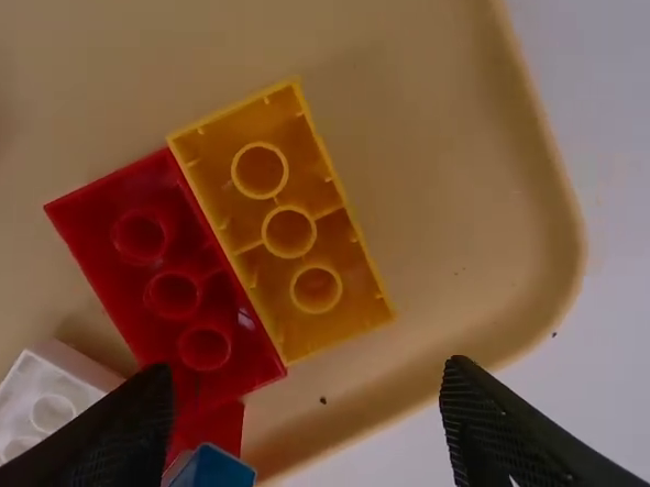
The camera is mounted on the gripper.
### vertical gripper-frame offset to the yellow plastic block at (255, 163)? I need it in centimetres.
4.1 centimeters up.

### What's the approach-axis offset to the red plastic block at (150, 256) from the fingertips? I need it in centimetres.
2.1 centimeters.

### Could you tell me how far to the left or right the white block at (52, 382) is from the fingers? I need it in centimetres.
7.4 centimeters to the left.

